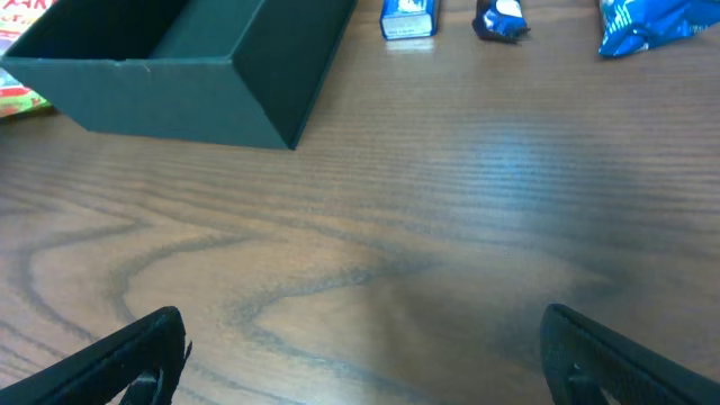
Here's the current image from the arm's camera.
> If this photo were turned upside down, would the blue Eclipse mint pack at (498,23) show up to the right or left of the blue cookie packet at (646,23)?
right
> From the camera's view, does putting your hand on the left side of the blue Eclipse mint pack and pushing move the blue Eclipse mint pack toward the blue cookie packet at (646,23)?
yes
